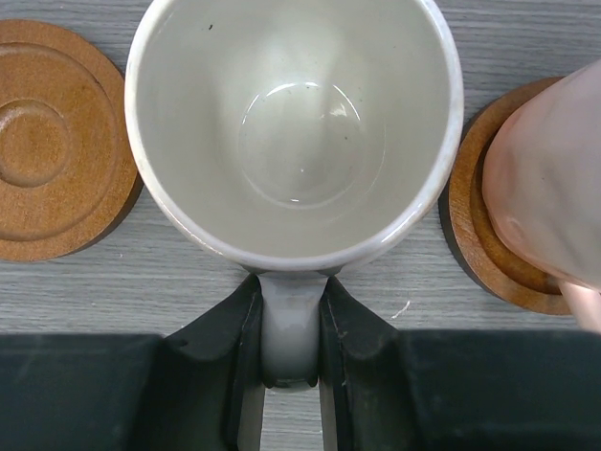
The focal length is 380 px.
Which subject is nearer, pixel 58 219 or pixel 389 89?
pixel 389 89

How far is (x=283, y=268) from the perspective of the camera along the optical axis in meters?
0.094

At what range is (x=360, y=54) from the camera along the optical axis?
0.422ft

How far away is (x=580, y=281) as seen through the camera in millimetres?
135

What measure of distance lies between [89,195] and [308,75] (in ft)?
0.369

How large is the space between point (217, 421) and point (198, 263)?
12.3 centimetres

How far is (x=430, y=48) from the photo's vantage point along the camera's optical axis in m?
0.098

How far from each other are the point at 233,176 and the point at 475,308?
13.2 cm

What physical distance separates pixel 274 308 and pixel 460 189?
0.110m

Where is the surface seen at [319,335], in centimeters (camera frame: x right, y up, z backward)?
(0.5, -3.2, -10.9)

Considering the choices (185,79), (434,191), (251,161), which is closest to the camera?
(434,191)

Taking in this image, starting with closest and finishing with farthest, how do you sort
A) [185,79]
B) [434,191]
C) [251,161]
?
[434,191], [185,79], [251,161]

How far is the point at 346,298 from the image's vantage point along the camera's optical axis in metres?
0.105

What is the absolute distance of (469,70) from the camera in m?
0.181

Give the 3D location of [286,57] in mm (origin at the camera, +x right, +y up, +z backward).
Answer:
(-5, 64, -144)

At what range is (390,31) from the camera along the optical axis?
10.8 cm

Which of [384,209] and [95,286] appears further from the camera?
[95,286]

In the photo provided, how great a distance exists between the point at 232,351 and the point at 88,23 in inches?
7.19

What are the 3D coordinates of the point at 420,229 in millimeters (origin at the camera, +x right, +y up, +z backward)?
(58, -2, -182)

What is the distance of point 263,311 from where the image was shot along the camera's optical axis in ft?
0.359

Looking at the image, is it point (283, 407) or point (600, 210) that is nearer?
point (600, 210)

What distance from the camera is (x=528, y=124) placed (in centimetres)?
13.7

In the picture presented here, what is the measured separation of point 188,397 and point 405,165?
8.7 centimetres
